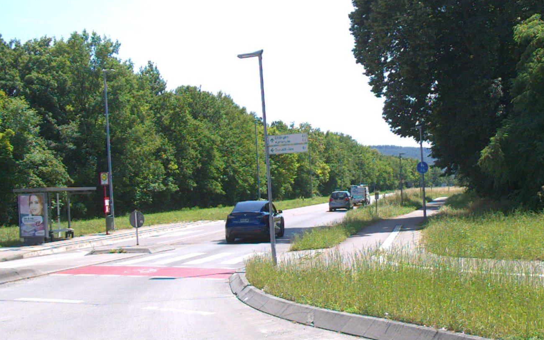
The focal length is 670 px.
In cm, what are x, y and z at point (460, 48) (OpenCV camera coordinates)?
(1043, -641, 3701)

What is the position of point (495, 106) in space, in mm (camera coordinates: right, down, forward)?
(11680, -3158, 34664)

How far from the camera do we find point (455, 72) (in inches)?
1580

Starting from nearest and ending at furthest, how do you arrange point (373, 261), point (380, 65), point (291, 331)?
point (291, 331)
point (373, 261)
point (380, 65)

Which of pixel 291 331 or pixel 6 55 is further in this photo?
pixel 6 55

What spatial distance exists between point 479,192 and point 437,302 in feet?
120

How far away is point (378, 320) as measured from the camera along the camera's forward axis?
740 centimetres

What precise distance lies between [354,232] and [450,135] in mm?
14333

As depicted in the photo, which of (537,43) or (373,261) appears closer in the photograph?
(373,261)

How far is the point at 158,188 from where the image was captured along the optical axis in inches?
2721

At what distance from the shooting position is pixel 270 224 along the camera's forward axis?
87.7 ft

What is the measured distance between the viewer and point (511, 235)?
16.7 meters

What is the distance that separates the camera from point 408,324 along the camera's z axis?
7.01 meters

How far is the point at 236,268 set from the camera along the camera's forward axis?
54.1 ft

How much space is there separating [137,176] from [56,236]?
106 feet

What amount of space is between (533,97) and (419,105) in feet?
32.5

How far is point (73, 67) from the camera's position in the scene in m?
59.0

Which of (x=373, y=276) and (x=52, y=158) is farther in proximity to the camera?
(x=52, y=158)

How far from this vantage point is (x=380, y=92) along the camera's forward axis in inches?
1477

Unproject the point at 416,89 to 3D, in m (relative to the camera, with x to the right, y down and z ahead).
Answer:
(7.54, -4.01, 35.03)

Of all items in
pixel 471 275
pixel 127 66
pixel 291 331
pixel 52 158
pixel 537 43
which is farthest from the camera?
pixel 127 66

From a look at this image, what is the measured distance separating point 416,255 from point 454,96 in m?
27.8

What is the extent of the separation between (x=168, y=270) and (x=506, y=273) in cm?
983
